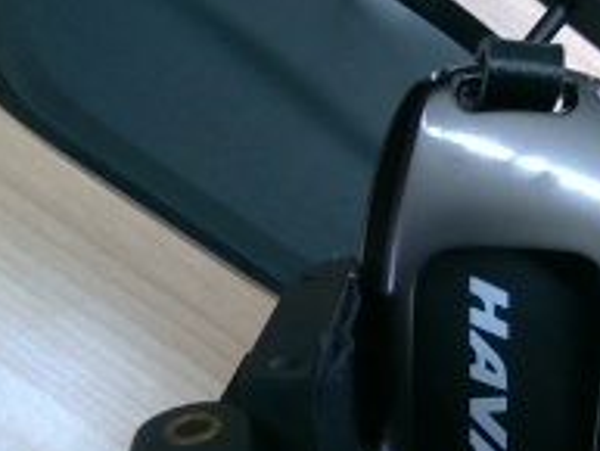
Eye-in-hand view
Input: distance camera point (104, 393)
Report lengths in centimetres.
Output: It's 35.6 centimetres away.
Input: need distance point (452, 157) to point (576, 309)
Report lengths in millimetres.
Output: About 27 millimetres, straight-line.
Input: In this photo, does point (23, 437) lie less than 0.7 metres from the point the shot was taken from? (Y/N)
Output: Y
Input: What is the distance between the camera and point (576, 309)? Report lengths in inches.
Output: It's 3.3 inches away.
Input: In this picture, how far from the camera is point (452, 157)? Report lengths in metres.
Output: Looks like 0.090 metres.
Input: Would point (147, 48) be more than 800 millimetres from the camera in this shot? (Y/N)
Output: N
